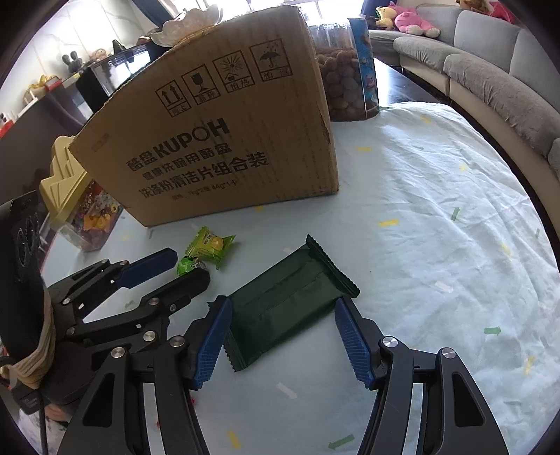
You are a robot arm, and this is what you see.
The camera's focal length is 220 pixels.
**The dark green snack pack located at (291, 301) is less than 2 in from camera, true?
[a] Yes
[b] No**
[b] No

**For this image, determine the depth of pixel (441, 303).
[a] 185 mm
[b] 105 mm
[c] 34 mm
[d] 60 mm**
[b] 105 mm

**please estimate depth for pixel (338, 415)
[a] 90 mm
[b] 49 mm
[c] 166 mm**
[a] 90 mm

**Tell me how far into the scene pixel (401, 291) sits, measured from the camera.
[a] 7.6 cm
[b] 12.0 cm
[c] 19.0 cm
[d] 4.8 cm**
[b] 12.0 cm

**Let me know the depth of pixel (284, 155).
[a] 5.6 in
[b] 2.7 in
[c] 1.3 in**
[a] 5.6 in

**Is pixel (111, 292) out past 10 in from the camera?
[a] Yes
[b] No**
[b] No

